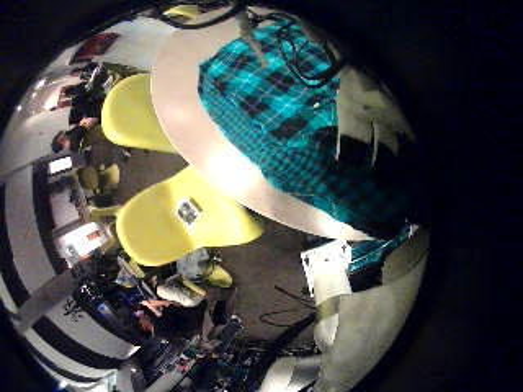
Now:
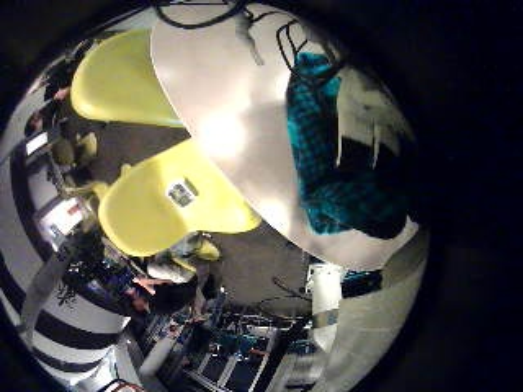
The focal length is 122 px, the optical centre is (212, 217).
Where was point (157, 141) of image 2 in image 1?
[171, 169]
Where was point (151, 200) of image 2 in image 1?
[162, 216]
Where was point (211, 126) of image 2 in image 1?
[186, 141]
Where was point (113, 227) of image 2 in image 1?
[127, 238]
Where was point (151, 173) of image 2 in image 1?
[162, 193]
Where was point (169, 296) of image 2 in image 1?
[176, 321]
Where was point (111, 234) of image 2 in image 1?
[124, 243]
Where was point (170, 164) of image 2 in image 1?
[179, 184]
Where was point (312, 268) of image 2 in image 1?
[308, 256]
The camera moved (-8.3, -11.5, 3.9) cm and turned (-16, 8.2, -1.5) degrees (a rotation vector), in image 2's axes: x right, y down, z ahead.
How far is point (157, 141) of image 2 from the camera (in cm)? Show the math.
Match in image 1: (171, 169)
Lens distortion: too large to triangulate
Depth by eye ≈ 104.4 cm
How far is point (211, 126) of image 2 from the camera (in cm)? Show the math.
Match in image 1: (186, 141)
Lens distortion: too large to triangulate
Depth by eye ≈ 14.1 cm
